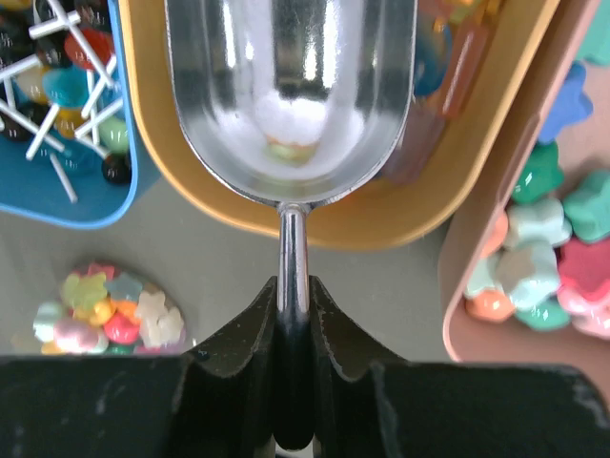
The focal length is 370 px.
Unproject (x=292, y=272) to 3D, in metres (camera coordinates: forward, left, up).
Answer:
(0.108, 0.004, -0.012)

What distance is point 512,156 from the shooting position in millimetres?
95

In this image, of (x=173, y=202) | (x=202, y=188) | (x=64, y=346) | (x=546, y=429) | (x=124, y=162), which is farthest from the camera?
(x=64, y=346)

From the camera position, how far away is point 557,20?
0.268ft

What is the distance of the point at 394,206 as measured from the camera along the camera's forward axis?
13.8cm

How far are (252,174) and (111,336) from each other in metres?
0.168

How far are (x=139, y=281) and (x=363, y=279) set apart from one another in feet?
0.429

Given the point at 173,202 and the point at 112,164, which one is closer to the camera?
the point at 112,164

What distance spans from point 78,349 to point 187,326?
61 mm

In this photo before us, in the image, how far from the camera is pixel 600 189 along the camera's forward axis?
0.393 ft

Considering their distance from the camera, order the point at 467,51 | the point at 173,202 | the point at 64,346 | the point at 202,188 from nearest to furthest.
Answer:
1. the point at 467,51
2. the point at 202,188
3. the point at 173,202
4. the point at 64,346

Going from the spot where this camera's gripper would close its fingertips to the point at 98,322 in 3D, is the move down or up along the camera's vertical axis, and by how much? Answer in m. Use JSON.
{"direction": "down", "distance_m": 0.032}

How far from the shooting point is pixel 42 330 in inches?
8.44

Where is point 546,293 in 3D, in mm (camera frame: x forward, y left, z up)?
(127, -83, -21)

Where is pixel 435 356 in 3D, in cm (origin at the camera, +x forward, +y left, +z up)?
(20.8, -7.3, -6.9)

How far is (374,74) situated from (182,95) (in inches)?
2.19

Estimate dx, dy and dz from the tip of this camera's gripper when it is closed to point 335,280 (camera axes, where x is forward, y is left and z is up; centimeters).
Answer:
(4.1, -2.0, -0.4)

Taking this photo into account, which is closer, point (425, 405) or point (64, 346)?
point (425, 405)

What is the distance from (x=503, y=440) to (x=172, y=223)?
183mm

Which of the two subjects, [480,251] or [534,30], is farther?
[480,251]

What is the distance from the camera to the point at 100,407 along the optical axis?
0.032 m

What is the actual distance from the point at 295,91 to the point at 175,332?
0.178 m

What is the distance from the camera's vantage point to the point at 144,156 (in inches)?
4.84

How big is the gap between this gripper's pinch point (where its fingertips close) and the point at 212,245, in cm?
6.5

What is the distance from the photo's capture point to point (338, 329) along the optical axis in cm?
9.3

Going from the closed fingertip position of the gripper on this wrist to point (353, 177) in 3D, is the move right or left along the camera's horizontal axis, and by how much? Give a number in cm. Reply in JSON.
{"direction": "right", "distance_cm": 1.8}

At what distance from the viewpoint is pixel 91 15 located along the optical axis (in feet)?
0.372
